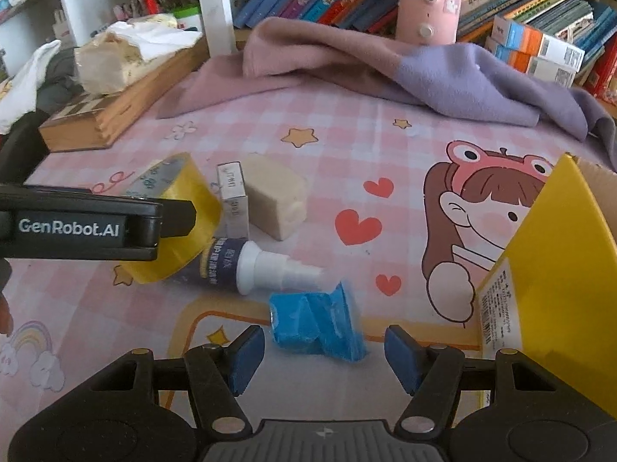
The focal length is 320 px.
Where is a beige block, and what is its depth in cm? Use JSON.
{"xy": [277, 201], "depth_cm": 19.7}
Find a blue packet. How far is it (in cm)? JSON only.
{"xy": [315, 328], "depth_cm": 16.9}
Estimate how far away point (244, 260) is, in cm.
18.0
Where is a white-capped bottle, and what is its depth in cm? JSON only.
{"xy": [246, 265], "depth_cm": 18.0}
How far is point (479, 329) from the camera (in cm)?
18.2
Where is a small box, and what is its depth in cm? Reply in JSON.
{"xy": [233, 201], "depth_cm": 18.0}
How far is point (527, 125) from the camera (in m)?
0.32
